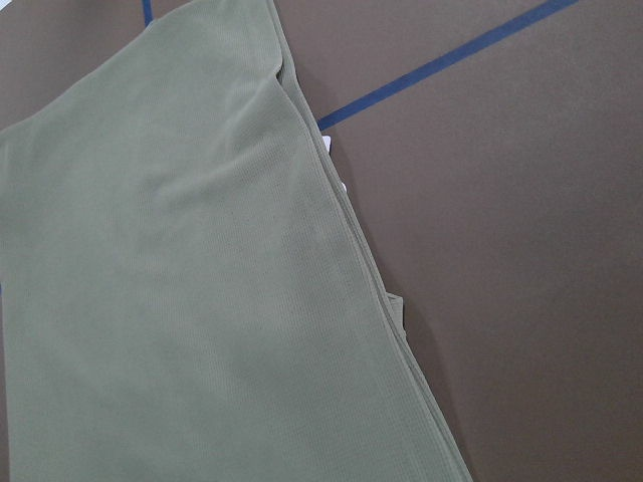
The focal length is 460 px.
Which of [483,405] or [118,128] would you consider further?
[118,128]

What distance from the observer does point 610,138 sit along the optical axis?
25.1 cm

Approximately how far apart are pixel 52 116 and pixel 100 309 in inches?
9.51

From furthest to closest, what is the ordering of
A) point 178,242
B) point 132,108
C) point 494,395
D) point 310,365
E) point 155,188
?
point 132,108, point 155,188, point 178,242, point 310,365, point 494,395

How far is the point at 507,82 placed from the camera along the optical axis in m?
0.283

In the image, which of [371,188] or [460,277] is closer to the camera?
[460,277]

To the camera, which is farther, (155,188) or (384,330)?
(155,188)

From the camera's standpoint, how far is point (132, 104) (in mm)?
436

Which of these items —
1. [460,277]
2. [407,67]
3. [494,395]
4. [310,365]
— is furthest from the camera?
[407,67]

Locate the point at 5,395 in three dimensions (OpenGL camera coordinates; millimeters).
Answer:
(-281, -138, -409)

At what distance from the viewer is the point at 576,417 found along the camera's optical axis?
0.735 ft

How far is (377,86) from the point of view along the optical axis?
0.323 metres

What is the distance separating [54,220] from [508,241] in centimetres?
39.9

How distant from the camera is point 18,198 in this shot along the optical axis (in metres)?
0.476

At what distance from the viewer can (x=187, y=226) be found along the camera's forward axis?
0.362 m

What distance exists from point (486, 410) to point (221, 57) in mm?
339

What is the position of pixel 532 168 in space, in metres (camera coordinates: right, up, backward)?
(0.119, 0.041, -0.264)

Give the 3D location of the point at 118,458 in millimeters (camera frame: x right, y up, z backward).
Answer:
(-147, -157, -333)

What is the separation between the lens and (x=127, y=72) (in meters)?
0.454

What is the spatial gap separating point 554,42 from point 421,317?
0.600 feet

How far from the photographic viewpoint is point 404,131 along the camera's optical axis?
0.305m

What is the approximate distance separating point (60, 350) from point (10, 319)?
8.3cm

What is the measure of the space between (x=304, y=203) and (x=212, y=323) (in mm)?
108
